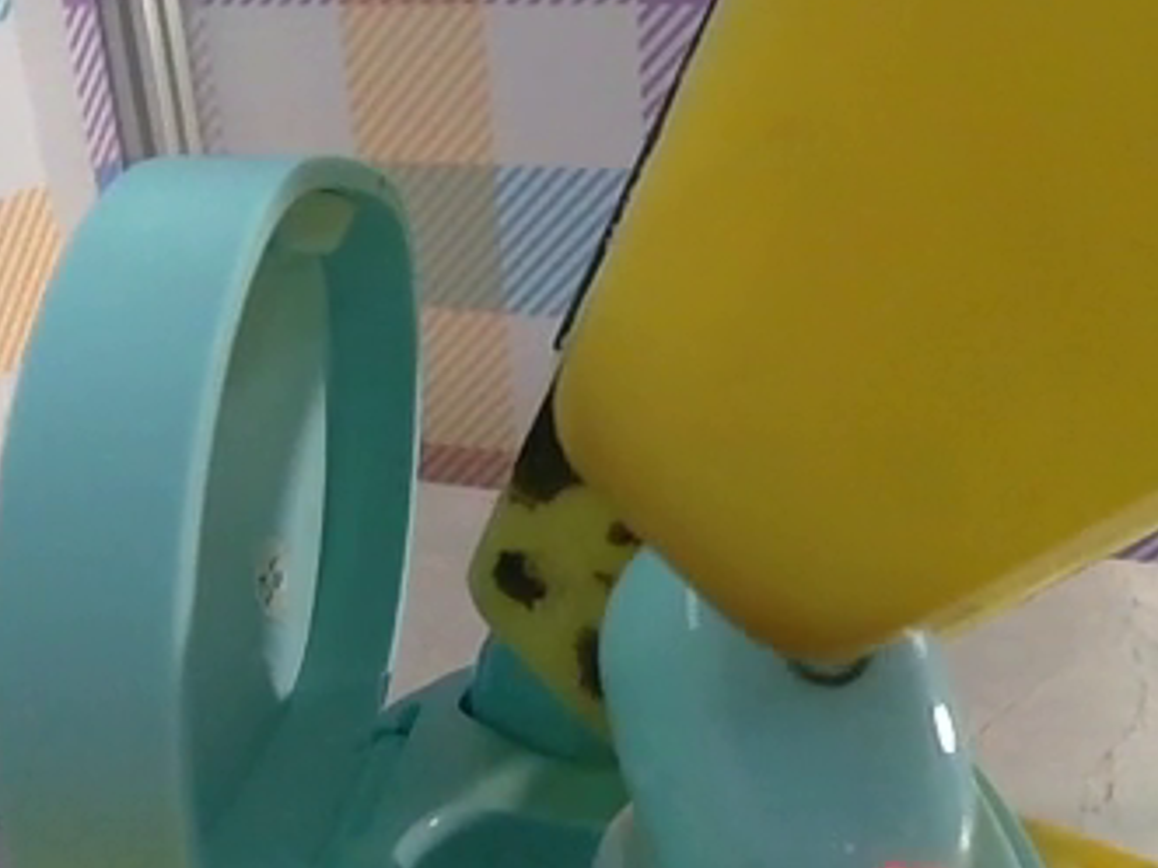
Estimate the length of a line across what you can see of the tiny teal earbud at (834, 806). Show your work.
Real size ≈ 1.7 cm
Edges: (614, 737), (968, 849)
Apparent size = √((968 − 614)² + (849 − 737)²) = 371 px
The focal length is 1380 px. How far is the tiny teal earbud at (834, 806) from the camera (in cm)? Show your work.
Depth = focal length × real size / apparent size = 1380 × 1.7 / 371 = 6.3 cm
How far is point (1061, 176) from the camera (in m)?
0.042
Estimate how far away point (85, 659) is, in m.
0.050
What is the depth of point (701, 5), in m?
0.708
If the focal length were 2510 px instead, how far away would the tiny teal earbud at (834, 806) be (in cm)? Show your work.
Depth = focal length × real size / apparent size = 2510 × 1.7 / 371 = 11.5 cm
